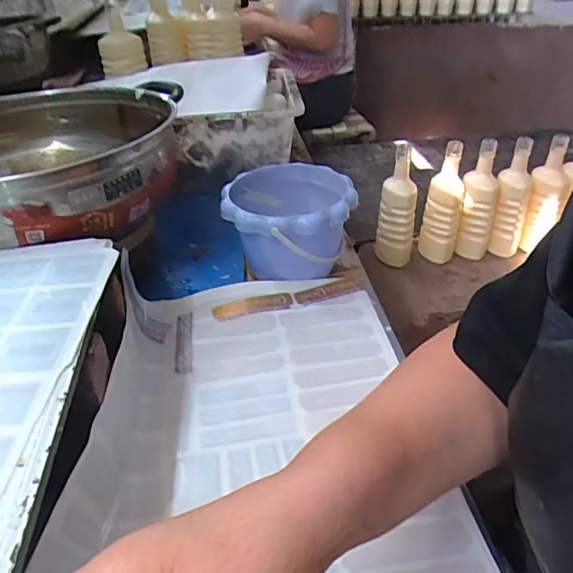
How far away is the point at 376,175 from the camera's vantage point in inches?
63.90

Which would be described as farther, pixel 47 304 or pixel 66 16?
pixel 66 16

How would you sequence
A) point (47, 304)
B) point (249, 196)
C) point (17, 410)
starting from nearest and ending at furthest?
point (17, 410) → point (47, 304) → point (249, 196)

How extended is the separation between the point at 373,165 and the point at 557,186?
0.694 m

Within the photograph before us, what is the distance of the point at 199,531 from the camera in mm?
205

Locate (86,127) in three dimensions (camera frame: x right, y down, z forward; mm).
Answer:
(-281, -224, 709)

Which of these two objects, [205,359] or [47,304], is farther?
[205,359]

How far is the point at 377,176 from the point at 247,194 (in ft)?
3.551

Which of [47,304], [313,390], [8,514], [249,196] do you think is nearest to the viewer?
[8,514]

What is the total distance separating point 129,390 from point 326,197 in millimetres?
345

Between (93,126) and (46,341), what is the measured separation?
0.445 m

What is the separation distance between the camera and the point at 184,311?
0.582 meters

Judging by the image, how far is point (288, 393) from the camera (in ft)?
1.598

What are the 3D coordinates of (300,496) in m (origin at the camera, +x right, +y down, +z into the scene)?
(0.006, 0.091, 0.218)

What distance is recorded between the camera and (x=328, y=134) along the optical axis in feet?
7.858

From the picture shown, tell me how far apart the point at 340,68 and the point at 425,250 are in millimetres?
1683

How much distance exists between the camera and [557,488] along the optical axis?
0.763ft

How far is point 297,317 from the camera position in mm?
573

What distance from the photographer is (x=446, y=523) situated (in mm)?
375

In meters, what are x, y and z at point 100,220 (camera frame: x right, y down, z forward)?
(-0.185, -0.065, 0.499)

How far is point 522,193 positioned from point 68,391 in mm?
1032

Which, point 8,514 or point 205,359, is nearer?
point 8,514

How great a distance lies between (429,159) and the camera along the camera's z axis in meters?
1.798
